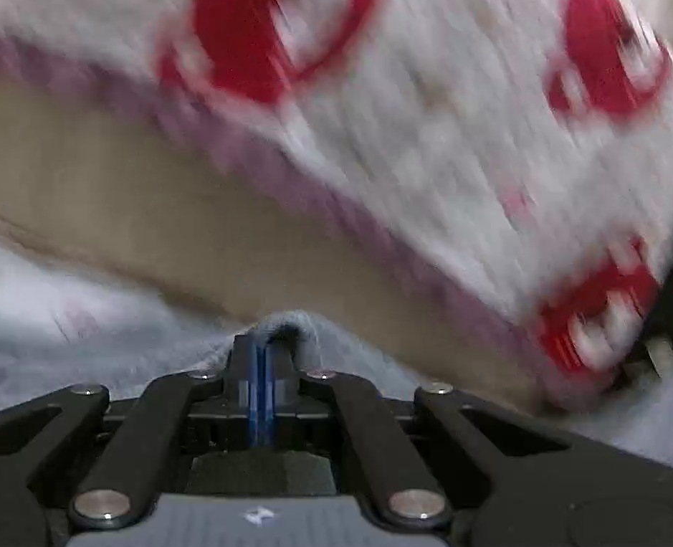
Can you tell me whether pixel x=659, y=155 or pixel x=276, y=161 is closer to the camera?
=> Looks like pixel x=276, y=161.
